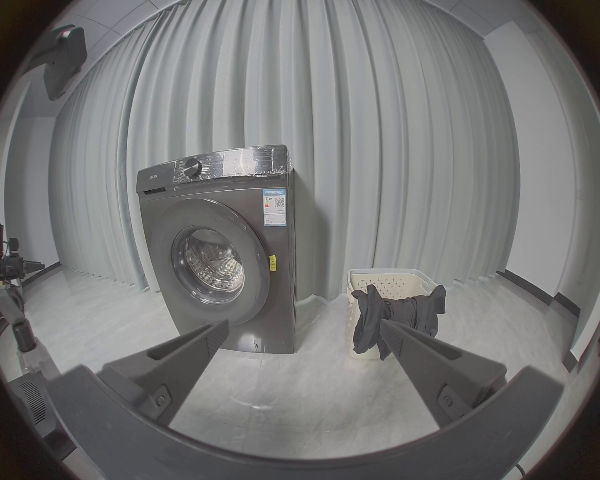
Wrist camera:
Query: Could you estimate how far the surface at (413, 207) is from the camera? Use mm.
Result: 908 mm
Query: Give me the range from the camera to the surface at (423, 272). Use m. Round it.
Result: 1.03 m
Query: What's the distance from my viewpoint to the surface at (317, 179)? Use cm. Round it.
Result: 90 cm
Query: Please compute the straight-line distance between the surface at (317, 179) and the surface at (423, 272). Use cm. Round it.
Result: 103 cm
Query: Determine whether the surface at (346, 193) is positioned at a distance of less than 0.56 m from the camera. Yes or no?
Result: no
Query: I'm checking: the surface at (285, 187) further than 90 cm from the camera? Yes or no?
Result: no
